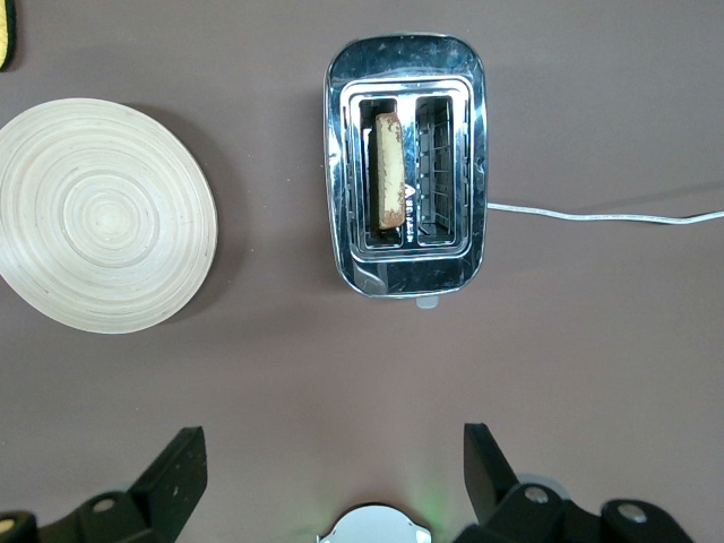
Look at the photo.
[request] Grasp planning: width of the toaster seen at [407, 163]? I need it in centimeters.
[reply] The toaster seen at [407, 163]: about 15.6 cm.
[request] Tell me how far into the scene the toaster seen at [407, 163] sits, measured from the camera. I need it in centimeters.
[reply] The toaster seen at [407, 163] sits about 41.2 cm away.
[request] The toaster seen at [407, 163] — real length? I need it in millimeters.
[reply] I make the toaster seen at [407, 163] about 246 mm.
